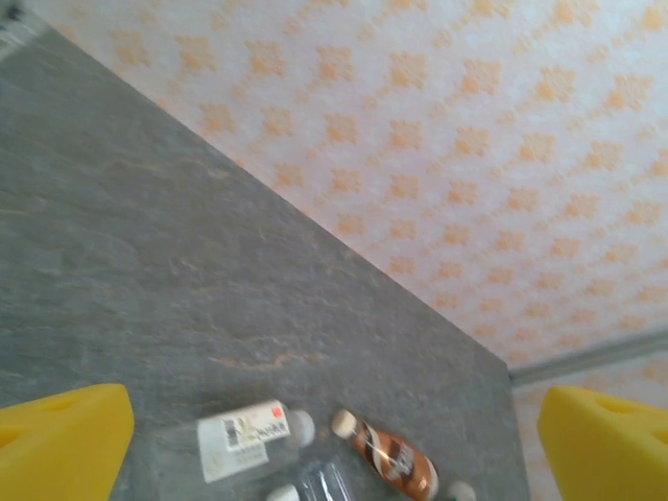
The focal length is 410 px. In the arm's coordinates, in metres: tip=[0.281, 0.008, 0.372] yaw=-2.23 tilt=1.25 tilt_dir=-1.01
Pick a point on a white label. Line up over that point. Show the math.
White label: pixel (261, 423)
Going straight down, the gripper lands: below the picture
Gap right in the picture: about 0.193 m
Gap up in the picture: about 0.087 m
Picture right, in the arm's axes = (cos(yaw), sin(yaw)) = (cos(-2.23), sin(-2.23)) = (-0.612, -0.790)
Picture up, in the arm's axes = (-sin(yaw), cos(yaw)) = (0.790, -0.612)
Move = gap right * picture right + gap up * picture up = 0.193 * (-0.612, -0.790) + 0.087 * (0.790, -0.612) = (-0.049, -0.206) m
Target = tip + move = (0.281, 0.008) + (-0.049, -0.206) = (0.232, -0.198) m
Length of the move = sqrt((-0.049)^2 + (-0.206)^2) = 0.212 m
Lined up already (within 0.02 m)? 0.212 >= 0.02, so no
